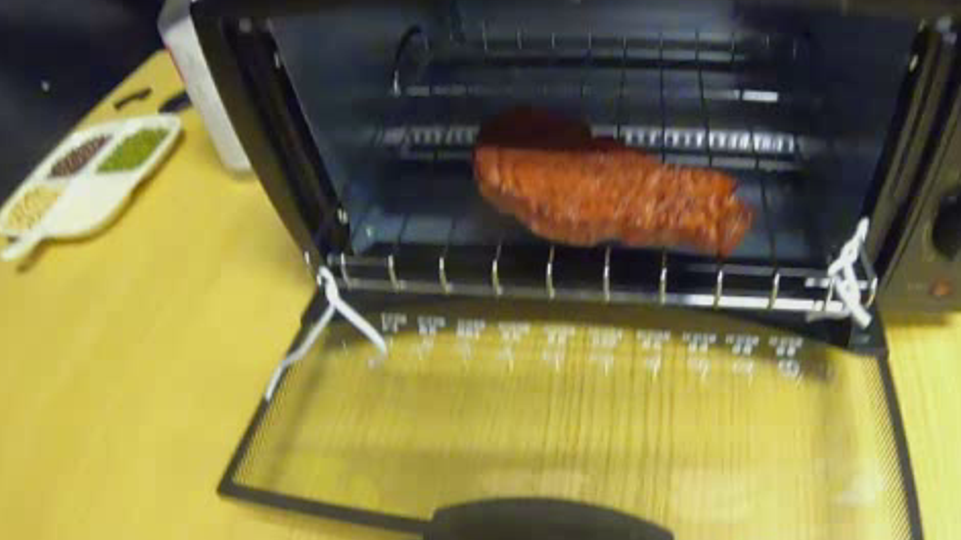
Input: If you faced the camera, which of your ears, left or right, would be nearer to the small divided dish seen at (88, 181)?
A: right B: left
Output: A: right
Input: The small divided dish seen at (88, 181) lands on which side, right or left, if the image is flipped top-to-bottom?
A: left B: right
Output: A: left
